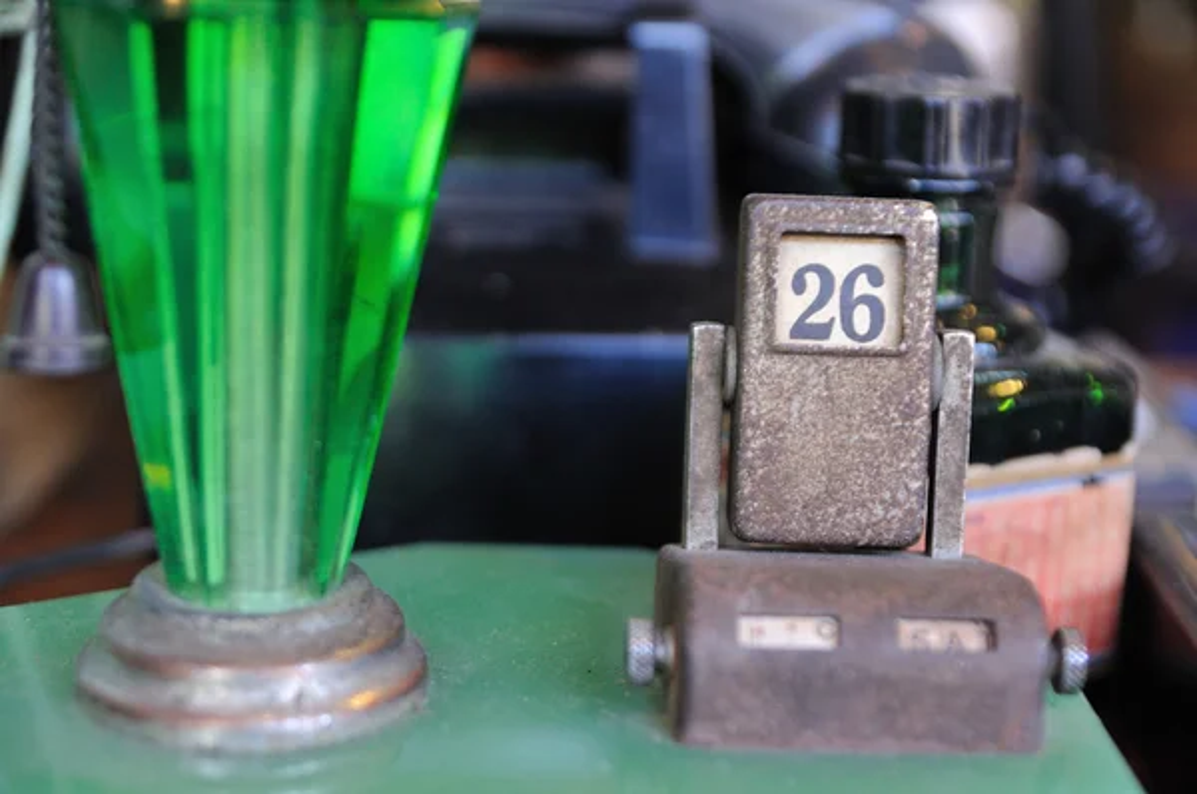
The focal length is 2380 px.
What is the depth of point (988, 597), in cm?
41.4
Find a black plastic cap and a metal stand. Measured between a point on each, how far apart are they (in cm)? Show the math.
Black plastic cap: at (928, 130), depth ≈ 48.1 cm
Metal stand: at (254, 669), depth ≈ 41.1 cm
Offset in the image plane ≈ 16.1 cm
Depth offset = 48.1 - 41.1 = 7.0 cm
Total distance = √(offset in the image plane² + depth offset²) = √(16.1² + 7.0²) = 17.6 cm
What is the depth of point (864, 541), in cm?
42.8
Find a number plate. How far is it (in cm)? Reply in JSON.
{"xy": [832, 372], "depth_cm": 42.4}
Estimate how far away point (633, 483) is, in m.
0.56
